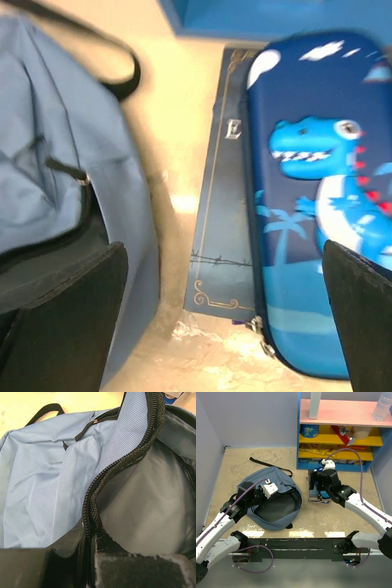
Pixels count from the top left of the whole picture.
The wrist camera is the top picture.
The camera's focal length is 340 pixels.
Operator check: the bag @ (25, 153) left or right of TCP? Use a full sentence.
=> The lateral correction needed for the bag @ (25, 153) is to the left.
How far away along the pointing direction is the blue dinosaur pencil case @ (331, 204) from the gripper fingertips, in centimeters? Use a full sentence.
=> In the gripper's forward direction, the gap from the tips to the blue dinosaur pencil case @ (331, 204) measures 4.4 cm.
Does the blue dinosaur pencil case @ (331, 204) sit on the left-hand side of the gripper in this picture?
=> no
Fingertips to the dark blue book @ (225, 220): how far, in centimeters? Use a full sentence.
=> The separation between the fingertips and the dark blue book @ (225, 220) measures 9.7 cm.
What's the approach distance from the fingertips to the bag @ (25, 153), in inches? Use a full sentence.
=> Projected onto the approach axis, the distance from the fingertips to the bag @ (25, 153) comes to 6.1 in.
